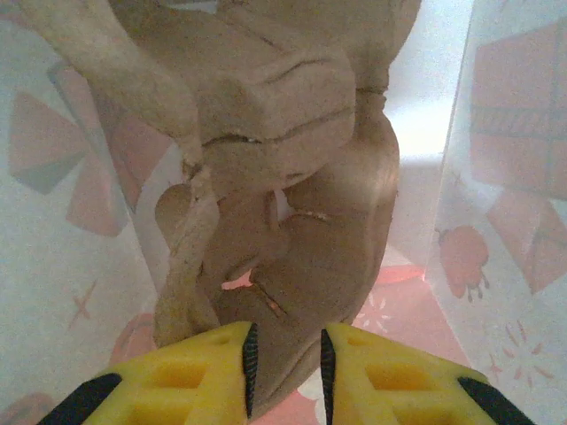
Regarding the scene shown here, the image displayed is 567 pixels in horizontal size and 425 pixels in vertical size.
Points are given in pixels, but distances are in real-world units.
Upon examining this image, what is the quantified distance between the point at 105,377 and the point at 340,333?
49 mm

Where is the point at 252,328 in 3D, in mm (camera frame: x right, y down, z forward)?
(-8, 28, 84)

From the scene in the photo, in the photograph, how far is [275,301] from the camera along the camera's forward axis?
0.116 metres

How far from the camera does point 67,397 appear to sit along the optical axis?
0.056m

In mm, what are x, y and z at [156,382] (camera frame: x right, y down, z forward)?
(-23, 31, 63)

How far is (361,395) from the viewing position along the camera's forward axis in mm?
57

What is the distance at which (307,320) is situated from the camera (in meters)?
0.113

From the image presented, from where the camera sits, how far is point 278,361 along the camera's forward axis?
10.9 cm

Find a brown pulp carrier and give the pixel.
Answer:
[292,177]

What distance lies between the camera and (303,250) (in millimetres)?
116

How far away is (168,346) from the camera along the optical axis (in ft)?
0.242

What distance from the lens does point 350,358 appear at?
0.068 meters

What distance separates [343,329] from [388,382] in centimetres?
1.6

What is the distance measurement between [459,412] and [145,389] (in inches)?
2.01
